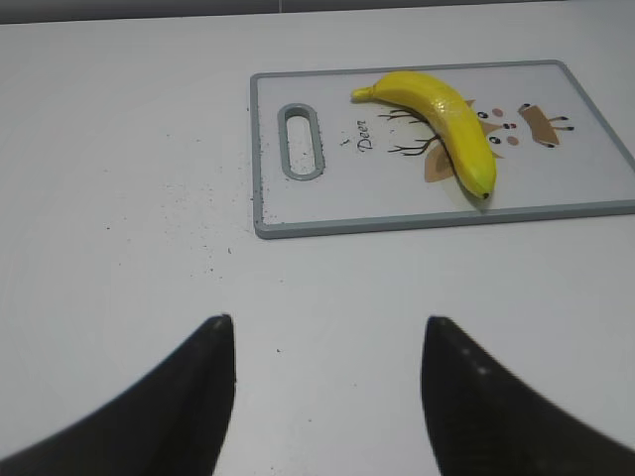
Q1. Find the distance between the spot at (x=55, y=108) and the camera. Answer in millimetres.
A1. 530 millimetres.

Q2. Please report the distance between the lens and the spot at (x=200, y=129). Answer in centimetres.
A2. 51 centimetres.

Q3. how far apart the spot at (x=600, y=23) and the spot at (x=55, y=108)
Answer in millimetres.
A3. 656 millimetres.

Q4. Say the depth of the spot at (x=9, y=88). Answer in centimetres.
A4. 56 centimetres.

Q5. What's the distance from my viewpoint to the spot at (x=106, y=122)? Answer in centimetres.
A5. 51 centimetres.

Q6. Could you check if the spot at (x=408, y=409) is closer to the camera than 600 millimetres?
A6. Yes.

